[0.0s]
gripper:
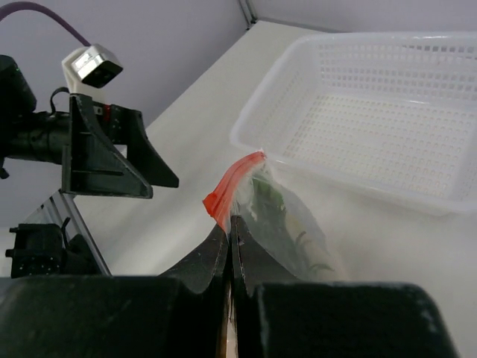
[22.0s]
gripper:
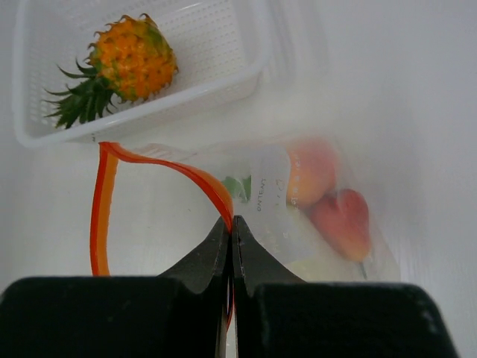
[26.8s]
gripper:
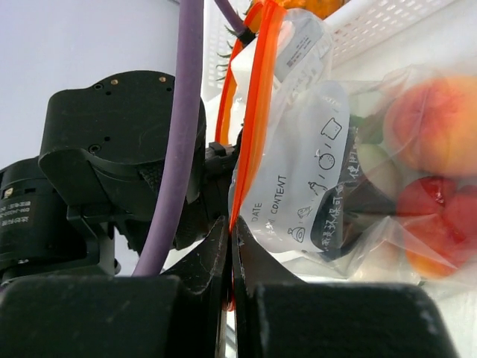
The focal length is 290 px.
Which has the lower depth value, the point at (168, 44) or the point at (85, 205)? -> The point at (85, 205).
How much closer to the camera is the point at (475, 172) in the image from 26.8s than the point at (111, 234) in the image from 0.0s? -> 39.8 centimetres.
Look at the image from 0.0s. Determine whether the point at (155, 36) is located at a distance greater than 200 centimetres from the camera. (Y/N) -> N.
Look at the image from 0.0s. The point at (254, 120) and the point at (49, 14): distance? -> Roughly 48.9 centimetres.
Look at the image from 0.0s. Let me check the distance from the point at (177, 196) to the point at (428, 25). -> Roughly 56.1 centimetres.
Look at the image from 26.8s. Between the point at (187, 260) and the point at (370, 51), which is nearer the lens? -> The point at (187, 260).
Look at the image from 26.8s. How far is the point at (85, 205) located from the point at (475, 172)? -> Roughly 26.0 centimetres.
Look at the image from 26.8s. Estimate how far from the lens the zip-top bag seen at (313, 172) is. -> Roughly 16.7 centimetres.
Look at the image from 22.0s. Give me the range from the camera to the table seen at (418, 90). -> Roughly 36.2 centimetres.
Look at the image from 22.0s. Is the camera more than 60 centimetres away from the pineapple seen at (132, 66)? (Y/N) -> N.
